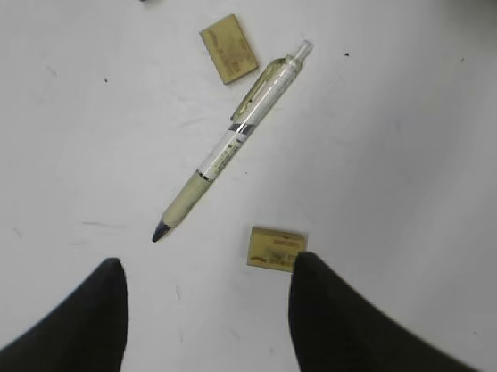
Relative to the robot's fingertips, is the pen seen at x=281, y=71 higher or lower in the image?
higher
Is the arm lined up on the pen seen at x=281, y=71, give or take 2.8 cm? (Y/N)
N
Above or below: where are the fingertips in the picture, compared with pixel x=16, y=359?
above
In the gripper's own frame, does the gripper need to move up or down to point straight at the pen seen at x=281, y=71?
up
